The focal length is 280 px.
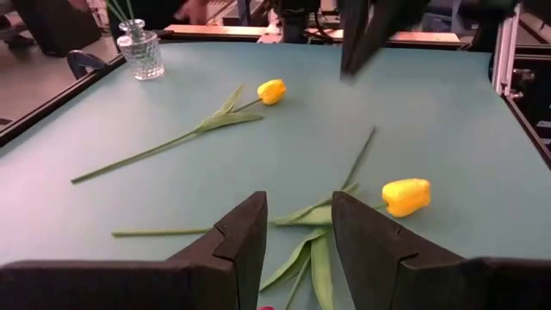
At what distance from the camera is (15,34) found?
3226 mm

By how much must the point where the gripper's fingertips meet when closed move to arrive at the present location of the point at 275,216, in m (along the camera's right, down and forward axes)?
(-0.013, 0.044, 0.188)

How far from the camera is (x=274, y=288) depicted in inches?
9.52

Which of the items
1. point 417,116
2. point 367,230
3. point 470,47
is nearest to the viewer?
point 367,230

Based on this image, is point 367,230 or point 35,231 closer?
point 367,230

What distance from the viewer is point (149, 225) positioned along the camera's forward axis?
0.971 feet

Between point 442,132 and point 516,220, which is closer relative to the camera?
point 516,220

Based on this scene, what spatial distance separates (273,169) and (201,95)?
9.05 inches

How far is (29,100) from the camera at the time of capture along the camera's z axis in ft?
7.763

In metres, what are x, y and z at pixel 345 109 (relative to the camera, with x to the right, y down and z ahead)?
(0.107, -0.074, 0.435)

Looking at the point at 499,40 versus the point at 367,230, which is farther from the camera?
the point at 499,40

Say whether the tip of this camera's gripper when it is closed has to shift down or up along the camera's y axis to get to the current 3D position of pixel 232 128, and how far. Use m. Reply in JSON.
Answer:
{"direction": "up", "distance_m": 0.062}

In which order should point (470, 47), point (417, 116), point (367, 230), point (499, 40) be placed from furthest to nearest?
point (470, 47) → point (499, 40) → point (417, 116) → point (367, 230)

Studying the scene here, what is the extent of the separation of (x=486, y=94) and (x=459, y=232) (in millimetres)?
296

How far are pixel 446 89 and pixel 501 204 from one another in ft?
0.784

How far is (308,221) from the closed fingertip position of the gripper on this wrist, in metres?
0.182

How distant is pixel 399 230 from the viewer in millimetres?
73

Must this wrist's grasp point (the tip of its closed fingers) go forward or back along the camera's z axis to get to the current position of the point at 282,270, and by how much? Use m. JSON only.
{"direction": "forward", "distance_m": 0.140}

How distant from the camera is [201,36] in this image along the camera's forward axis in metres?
0.691

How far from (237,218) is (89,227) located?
0.295m

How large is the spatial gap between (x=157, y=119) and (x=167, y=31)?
0.374 metres

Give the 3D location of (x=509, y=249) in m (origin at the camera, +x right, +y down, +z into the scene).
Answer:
(0.216, 0.086, 0.257)

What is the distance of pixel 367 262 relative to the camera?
2.95 inches

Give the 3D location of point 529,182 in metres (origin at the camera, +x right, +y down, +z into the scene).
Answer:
(0.287, 0.028, 0.314)

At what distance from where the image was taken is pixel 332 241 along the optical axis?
0.273 m

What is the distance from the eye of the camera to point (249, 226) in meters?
0.074

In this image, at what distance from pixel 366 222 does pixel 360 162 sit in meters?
0.284
